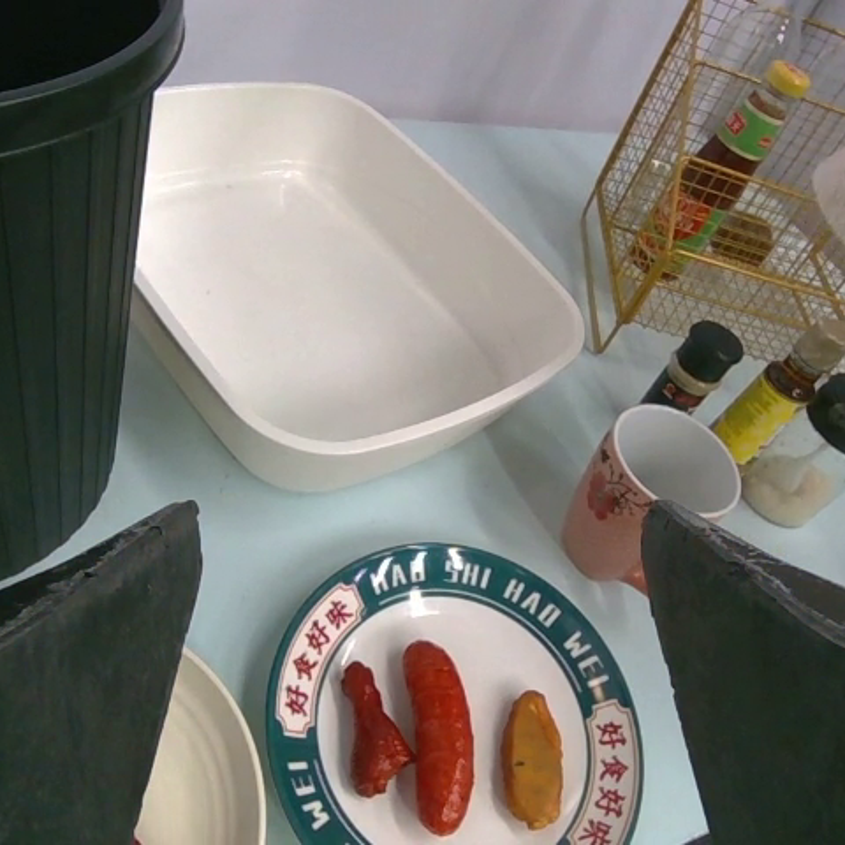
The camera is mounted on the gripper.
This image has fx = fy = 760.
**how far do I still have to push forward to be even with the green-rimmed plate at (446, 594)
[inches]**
Approx. 5.0 inches.

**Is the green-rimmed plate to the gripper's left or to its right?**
The green-rimmed plate? right.

